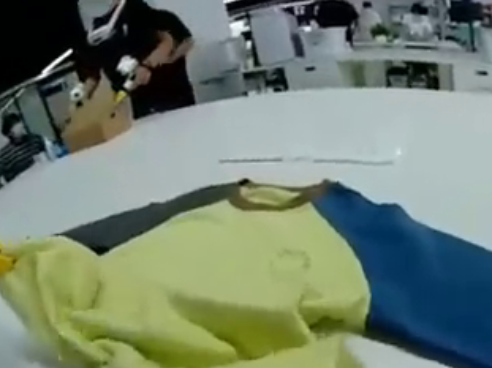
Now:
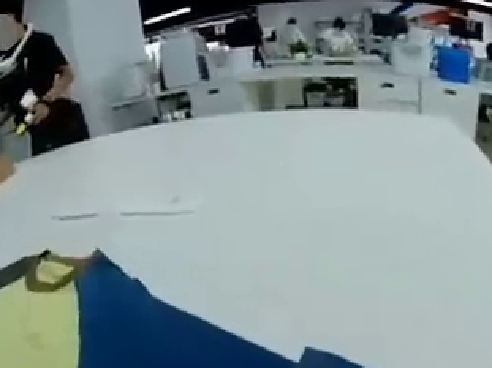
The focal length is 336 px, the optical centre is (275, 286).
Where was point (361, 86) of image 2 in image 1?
[456, 71]
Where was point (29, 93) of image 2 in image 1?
[126, 59]
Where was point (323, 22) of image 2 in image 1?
[398, 7]
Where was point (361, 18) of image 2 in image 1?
[435, 3]
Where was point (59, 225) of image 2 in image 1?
[232, 167]
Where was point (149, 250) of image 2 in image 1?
[376, 185]
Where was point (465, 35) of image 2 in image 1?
out of view
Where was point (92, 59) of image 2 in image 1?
hidden
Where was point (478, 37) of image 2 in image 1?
out of view
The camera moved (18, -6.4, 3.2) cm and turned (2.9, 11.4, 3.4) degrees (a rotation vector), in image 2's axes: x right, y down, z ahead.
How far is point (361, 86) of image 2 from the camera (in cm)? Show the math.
In image 1: (456, 71)
Lens distortion: too large to triangulate
Estimated depth ≈ 177.8 cm
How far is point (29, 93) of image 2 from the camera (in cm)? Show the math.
In image 1: (126, 59)
Lens distortion: too large to triangulate
Estimated depth ≈ 97.5 cm
